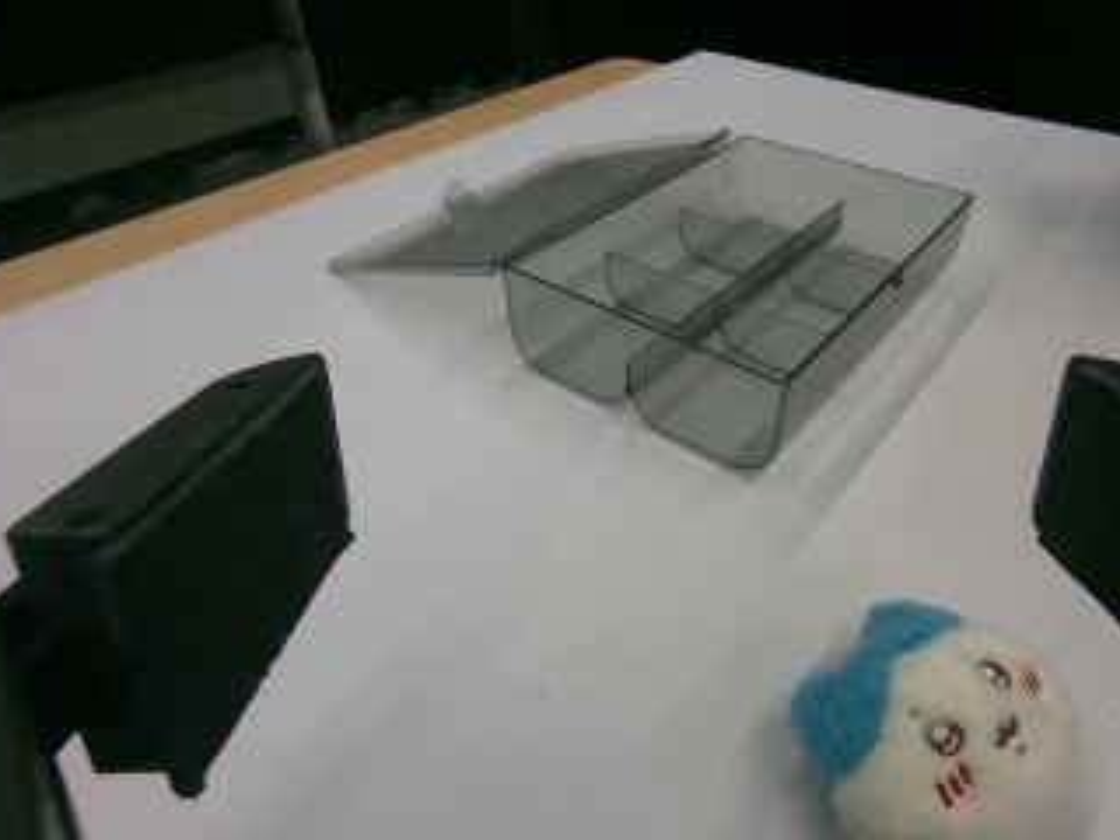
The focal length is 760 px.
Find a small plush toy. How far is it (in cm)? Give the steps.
Location: (932, 722)
Edge pixels: (792, 721), (1072, 721)
Span in the image = 1072 - 792 = 280 px
Physical span ≈ 6.3 cm
Distance = focal length × physical span / span in the image = 760 × 6.3 / 280 = 17.1 cm
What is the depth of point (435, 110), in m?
2.434
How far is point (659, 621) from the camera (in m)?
0.223
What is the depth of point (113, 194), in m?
1.856
